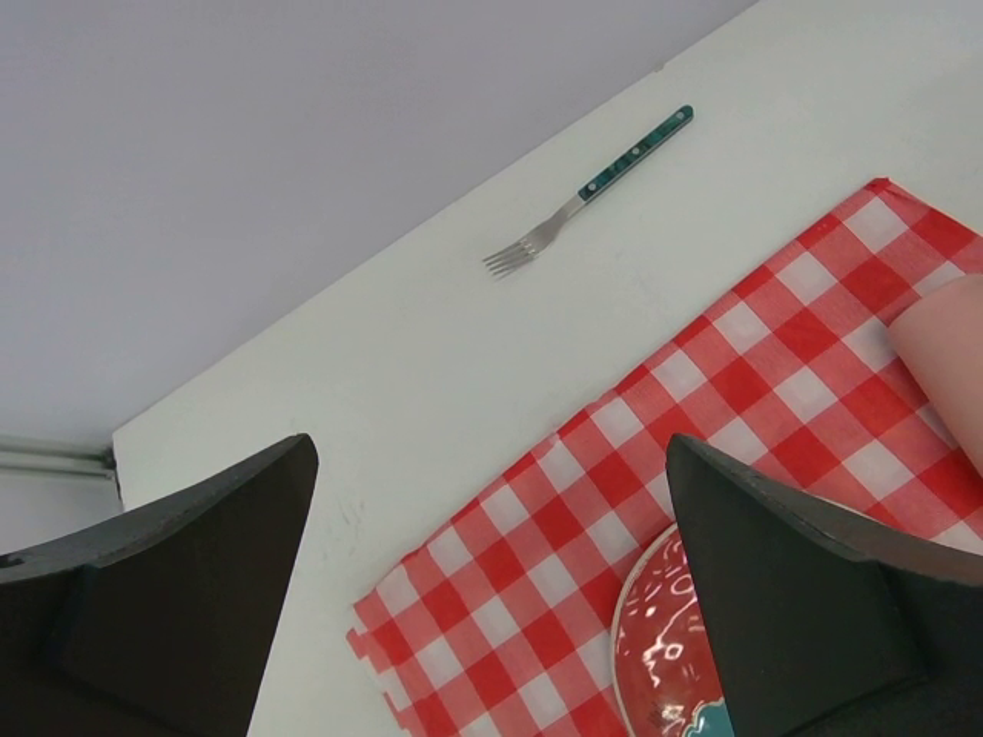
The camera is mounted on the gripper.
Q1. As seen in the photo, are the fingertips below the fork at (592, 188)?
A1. Yes.

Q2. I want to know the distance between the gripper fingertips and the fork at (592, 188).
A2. About 415 millimeters.

